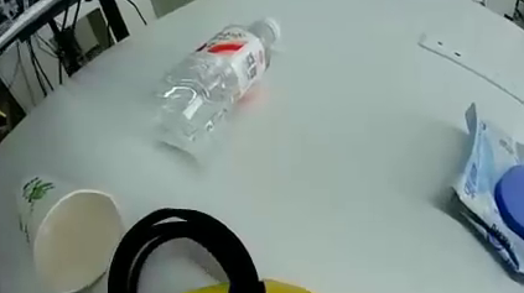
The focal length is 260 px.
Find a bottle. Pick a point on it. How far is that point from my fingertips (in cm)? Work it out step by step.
Where the fingertips would meet: pixel (261, 272), depth ~ 12.8 cm
Bottle: pixel (200, 92), depth ~ 19.0 cm
Forward = object depth - fingertip depth = 19.0 - 12.8 = 6.2 cm
Right of the fingertips ~ -4.1 cm
Down from the fingertips ~ -11.0 cm
Total distance = sqrt(forward**2 + right**2 + down**2) = sqrt(6.2**2 + (-4.1)**2 + (-11.0)**2) = 13.3 cm
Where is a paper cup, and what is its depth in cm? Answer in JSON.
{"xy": [71, 225], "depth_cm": 13.2}
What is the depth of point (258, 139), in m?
0.210
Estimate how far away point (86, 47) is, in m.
2.030
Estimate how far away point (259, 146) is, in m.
0.206
